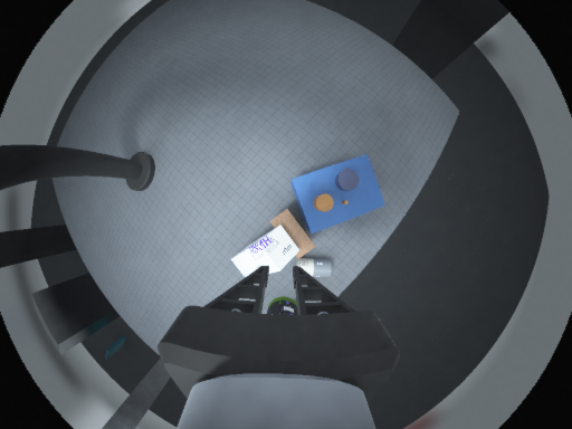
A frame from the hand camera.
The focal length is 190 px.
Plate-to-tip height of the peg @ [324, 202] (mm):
29
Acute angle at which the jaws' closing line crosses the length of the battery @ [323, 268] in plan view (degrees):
1
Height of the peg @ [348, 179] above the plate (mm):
18
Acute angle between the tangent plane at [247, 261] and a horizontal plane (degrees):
46
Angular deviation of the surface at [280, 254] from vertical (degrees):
46
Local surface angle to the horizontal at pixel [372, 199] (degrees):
0
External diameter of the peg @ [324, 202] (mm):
23
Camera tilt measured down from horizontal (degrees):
87
